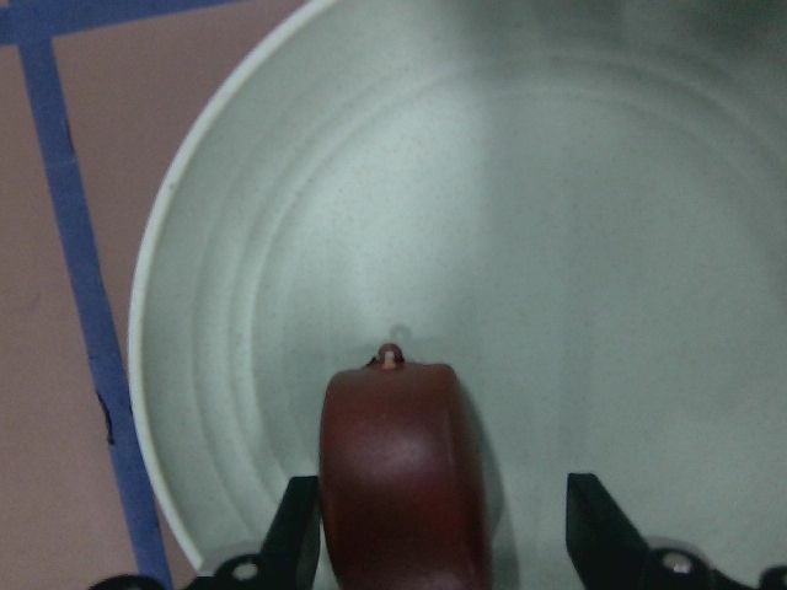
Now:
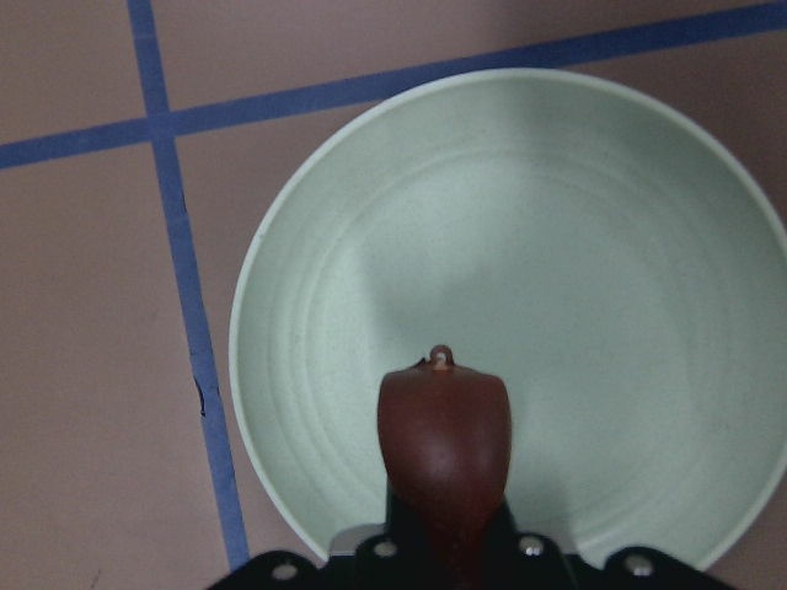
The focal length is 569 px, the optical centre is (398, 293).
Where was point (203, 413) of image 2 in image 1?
[111, 440]
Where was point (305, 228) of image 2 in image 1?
[244, 174]
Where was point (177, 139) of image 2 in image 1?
[56, 41]
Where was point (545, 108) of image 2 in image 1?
out of view
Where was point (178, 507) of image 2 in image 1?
[84, 563]
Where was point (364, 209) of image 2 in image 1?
[335, 147]
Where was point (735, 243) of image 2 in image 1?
out of view
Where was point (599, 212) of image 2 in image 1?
[686, 153]
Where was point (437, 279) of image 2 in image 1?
[442, 253]
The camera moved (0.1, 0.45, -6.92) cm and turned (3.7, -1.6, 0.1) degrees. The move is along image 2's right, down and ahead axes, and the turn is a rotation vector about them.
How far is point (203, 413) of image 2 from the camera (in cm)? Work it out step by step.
Match in image 1: (111, 440)
Lens distortion: small
With the camera's turn undone = (111, 440) rotated by (-3.7, 1.6, -0.1) degrees = (126, 478)
Shift in x = 126 - 203 = -77 px
Pixels from centre = 126 - 398 = -272 px
Depth = (focal length * move right - pixels from centre * move ahead) / shift = (569 * 0.1 - (-272) * (-6.92)) / (-77) = (56.9 - 1882.24) / (-77) = -1825.34 / (-77) = 23.7 cm
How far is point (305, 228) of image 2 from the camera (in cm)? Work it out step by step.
Match in image 1: (244, 174)
Lens distortion: small
With the camera's turn undone = (244, 174) rotated by (-3.7, 1.6, -0.1) degrees = (262, 213)
Shift in x = 262 - 305 = -43 px
Pixels from centre = 262 - 398 = -136 px
Depth = (focal length * move right - pixels from centre * move ahead) / shift = (569 * 0.1 - (-136) * (-6.92)) / (-43) = (56.9 - 941.12) / (-43) = -884.22 / (-43) = 20.6 cm
